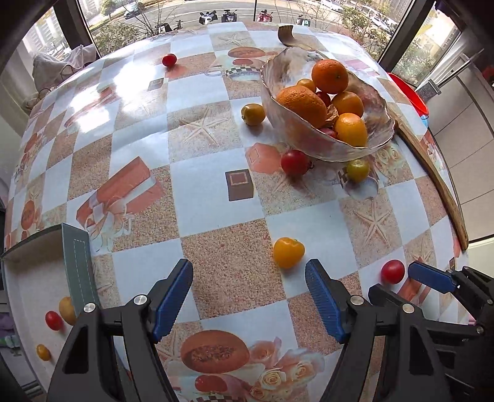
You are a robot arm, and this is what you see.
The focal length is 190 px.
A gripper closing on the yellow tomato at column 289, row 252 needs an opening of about 21 mm.
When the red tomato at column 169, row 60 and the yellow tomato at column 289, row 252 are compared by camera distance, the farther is the red tomato.
